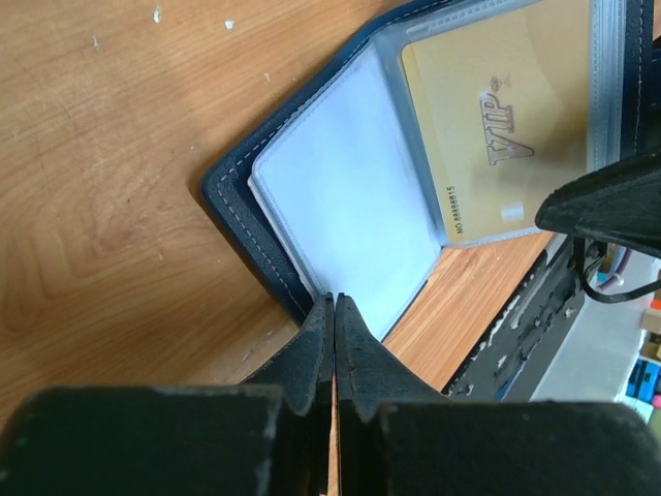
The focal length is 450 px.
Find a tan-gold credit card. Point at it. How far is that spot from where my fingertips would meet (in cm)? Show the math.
Where the fingertips would meet: pixel (335, 304), depth ~ 14.9 cm
Tan-gold credit card: pixel (497, 72), depth ~ 14.2 cm
Forward = object depth - fingertip depth = 14.2 - 14.9 = -0.7 cm
Right of the fingertips ~ 5.2 cm
Down from the fingertips ~ -7.5 cm
Distance = sqrt(forward**2 + right**2 + down**2) = sqrt((-0.7)**2 + 5.2**2 + (-7.5)**2) = 9.2 cm
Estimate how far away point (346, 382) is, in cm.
8.0
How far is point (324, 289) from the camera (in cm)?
14.8
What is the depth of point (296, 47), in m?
0.124
